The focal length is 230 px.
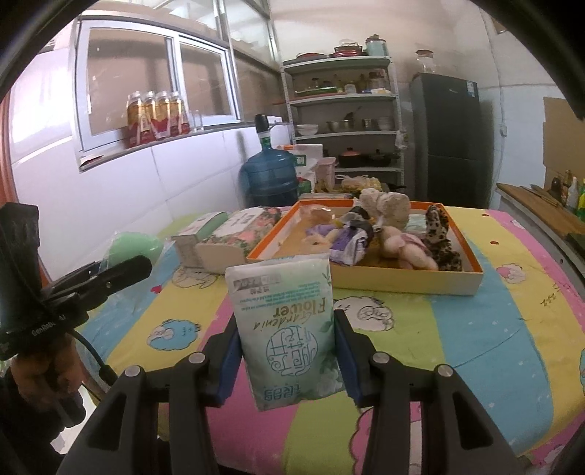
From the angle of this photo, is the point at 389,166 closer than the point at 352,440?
No

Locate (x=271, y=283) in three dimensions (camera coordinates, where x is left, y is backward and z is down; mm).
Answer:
(9, -102, 13)

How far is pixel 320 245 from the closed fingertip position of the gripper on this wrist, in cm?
16.6

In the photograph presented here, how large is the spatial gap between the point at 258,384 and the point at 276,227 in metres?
0.30

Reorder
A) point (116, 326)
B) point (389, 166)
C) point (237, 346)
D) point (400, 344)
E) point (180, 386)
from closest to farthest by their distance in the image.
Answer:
point (180, 386) → point (237, 346) → point (400, 344) → point (116, 326) → point (389, 166)

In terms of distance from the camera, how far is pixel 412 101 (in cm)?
154.9

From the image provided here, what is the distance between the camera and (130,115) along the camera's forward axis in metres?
0.45

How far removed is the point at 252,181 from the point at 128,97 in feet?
2.51

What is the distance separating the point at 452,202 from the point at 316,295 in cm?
213.9

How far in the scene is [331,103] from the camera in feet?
6.07

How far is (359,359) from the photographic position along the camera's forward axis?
0.258 ft

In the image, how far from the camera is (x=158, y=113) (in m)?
0.53

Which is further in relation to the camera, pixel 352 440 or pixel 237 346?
pixel 352 440

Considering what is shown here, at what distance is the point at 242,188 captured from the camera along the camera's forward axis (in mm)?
1111

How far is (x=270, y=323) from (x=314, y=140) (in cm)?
231.5

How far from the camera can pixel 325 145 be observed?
2072 mm

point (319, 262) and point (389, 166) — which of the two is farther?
point (389, 166)

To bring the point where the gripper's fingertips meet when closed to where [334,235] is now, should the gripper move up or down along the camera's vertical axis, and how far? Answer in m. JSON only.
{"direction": "up", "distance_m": 0.064}

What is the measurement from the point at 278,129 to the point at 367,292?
1.73m

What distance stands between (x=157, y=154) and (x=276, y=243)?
54.9cm

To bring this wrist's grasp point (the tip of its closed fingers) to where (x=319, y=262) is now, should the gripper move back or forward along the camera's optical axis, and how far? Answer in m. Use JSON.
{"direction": "back", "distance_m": 0.020}

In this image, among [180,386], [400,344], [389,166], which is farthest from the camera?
[389,166]

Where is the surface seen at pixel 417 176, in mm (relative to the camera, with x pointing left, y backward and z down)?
(-1247, -1836, -768)

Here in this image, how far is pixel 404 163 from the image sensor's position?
1875 millimetres

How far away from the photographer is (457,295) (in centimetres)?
20.9

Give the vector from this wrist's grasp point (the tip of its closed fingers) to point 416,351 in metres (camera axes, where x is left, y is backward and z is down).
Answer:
(-0.116, -0.040, 0.053)

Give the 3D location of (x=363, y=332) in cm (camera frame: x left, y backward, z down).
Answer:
(-7.3, -20.4, 7.6)
